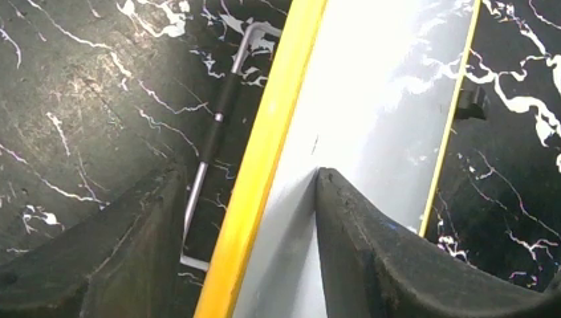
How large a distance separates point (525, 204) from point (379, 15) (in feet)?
1.020

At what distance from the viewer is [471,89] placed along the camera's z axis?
0.410 meters

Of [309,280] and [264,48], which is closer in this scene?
[309,280]

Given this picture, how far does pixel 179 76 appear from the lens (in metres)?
0.345

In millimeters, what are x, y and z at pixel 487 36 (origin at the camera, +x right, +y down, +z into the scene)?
(150, -89, 414)

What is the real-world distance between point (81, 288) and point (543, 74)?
428 mm

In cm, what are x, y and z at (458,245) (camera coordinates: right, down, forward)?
(12.2, 5.9, 40.6)

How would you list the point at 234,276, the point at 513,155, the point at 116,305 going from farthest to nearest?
1. the point at 513,155
2. the point at 234,276
3. the point at 116,305

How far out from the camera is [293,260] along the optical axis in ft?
0.459

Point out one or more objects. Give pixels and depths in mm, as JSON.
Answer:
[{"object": "whiteboard", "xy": [382, 24], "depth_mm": 165}]

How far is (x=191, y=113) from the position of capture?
34.7 cm

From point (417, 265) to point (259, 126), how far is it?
0.044 metres

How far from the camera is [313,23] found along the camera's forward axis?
118 mm

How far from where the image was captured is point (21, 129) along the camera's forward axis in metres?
0.317

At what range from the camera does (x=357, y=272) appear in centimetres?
8.8

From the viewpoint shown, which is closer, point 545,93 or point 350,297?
point 350,297

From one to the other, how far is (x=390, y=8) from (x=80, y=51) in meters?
0.218

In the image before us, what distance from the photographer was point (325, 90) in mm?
131
